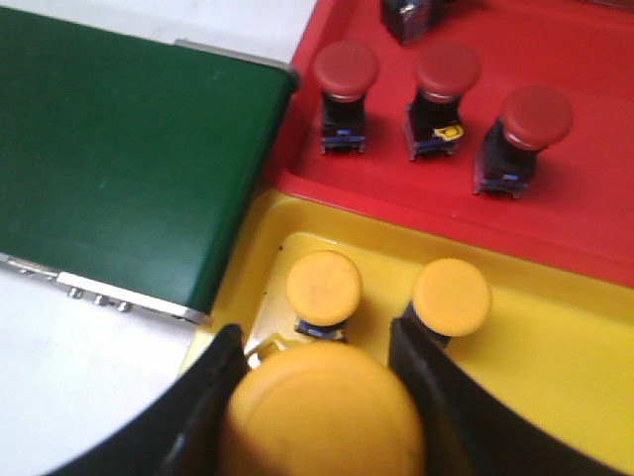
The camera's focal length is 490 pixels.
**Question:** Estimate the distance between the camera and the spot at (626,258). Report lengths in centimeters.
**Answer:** approx. 32 cm

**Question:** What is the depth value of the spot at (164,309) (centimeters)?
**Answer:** approx. 25 cm

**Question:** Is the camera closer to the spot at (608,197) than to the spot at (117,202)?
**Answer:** no

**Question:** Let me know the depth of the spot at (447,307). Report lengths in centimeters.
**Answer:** approx. 23 cm

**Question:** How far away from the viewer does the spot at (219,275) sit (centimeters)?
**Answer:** approx. 26 cm

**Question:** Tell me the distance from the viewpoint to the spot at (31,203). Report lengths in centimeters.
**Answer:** approx. 27 cm

